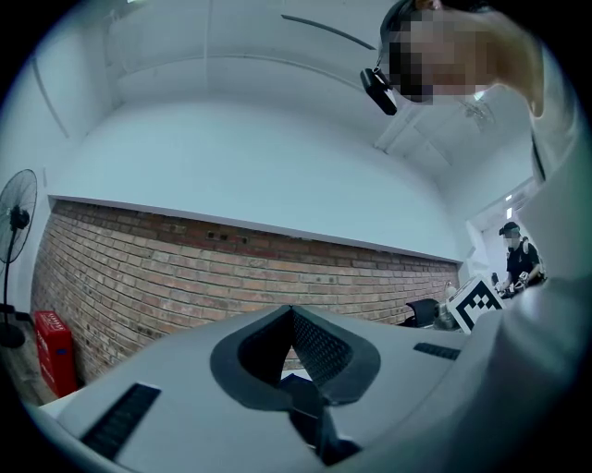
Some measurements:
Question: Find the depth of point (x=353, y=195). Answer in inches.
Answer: About 39.7 inches

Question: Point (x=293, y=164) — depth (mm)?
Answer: About 938 millimeters

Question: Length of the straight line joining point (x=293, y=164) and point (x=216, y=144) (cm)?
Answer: About 58.9 centimeters

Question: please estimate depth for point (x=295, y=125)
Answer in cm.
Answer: About 118.0 centimeters

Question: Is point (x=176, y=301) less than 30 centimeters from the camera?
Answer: No

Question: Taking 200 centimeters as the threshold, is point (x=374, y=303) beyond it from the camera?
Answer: No

